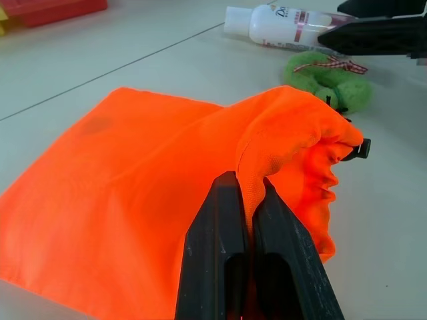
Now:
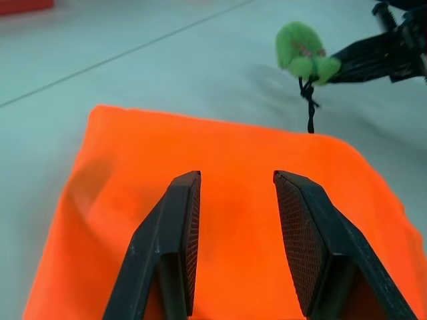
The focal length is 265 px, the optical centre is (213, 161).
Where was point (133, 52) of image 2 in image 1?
[173, 52]
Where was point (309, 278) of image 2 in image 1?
on the gripper
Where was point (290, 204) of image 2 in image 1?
on the gripper
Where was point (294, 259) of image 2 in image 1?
on the gripper
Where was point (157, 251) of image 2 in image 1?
on the gripper
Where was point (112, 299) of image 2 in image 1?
on the gripper
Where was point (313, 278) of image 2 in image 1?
on the gripper
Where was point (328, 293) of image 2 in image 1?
on the gripper
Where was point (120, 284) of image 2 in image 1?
on the gripper
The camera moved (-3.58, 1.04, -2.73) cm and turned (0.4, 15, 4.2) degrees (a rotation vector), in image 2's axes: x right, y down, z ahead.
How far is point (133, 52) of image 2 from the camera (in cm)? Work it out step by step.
Match in image 1: (173, 52)
Lens distortion: small
With the camera's turn undone = (173, 52) rotated by (-0.4, -15, -4.2) degrees = (89, 51)
Shift in x = 89 - 133 = -44 px
Pixels from centre = 89 - 213 = -124 px
Depth = (focal length × move right - pixels from centre × move ahead) / shift = (265 × (-3.58) - (-124) × (-2.73)) / (-44) = (-948.7 - 338.52) / (-44) = -1287.22 / (-44) = 29.3 cm
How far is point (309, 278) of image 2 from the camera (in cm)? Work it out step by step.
Match in image 1: it moves with the camera, so can't triangulate
Depth by eye ≈ 6.9 cm
